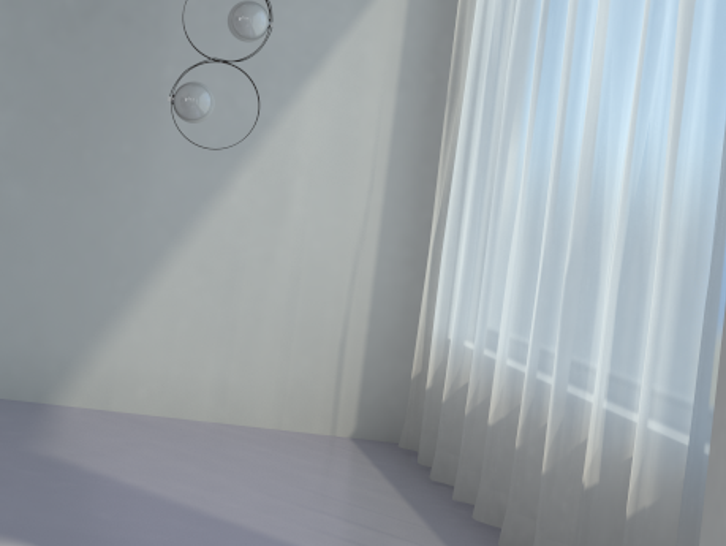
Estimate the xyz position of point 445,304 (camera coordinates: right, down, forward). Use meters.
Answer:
(0.32, 0.12, 5.52)

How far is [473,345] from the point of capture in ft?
16.9

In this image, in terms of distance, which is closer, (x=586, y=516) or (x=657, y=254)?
(x=657, y=254)

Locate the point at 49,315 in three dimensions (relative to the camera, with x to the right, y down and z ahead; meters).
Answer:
(-1.33, 0.18, 5.92)

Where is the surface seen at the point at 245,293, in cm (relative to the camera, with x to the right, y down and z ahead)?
(-51, 9, 605)

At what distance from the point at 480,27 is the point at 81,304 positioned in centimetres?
204

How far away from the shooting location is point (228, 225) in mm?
6028

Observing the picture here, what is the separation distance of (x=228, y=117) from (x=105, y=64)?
0.58 metres

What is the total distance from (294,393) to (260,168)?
3.21 feet

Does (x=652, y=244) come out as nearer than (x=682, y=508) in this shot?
No

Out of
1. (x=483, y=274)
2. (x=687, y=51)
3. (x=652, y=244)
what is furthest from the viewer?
(x=483, y=274)

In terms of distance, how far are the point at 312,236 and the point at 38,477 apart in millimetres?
1997

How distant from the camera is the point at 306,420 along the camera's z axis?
6123mm

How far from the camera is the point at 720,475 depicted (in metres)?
2.80

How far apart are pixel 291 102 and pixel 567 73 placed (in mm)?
2025

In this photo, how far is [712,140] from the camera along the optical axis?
3229 millimetres

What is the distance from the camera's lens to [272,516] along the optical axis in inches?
171

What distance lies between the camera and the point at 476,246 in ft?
17.0

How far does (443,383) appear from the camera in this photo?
552cm

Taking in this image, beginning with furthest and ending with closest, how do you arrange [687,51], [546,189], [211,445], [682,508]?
[211,445], [546,189], [687,51], [682,508]

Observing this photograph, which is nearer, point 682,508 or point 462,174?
point 682,508

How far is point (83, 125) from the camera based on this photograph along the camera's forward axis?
5907mm

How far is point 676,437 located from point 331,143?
3.08 m
